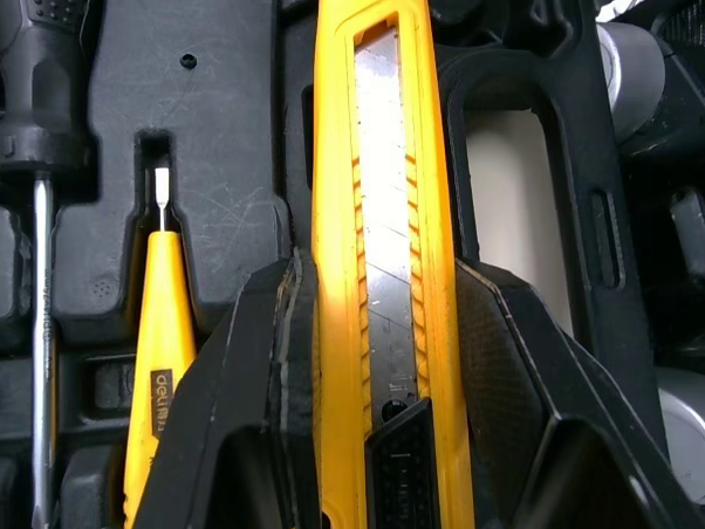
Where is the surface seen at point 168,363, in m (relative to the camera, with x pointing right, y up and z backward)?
(-0.041, -0.022, -0.101)

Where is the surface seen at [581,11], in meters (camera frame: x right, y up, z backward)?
(0.061, 0.067, -0.121)

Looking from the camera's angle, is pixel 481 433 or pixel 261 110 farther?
pixel 261 110

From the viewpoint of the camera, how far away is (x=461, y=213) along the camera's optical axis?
10.7 cm

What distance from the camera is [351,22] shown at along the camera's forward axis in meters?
0.100

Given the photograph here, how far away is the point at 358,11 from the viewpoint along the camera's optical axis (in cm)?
10.0

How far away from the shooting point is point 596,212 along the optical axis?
112 mm

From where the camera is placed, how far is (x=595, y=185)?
4.42 inches

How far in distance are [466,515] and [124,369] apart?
82 millimetres

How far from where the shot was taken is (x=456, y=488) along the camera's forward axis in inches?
3.36

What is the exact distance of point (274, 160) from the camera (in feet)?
0.369

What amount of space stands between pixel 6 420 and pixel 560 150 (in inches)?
5.69

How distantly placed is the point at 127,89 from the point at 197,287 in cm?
5.2

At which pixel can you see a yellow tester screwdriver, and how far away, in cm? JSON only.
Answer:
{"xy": [162, 337], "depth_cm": 10.2}

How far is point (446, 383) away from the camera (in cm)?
8.8

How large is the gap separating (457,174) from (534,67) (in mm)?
37
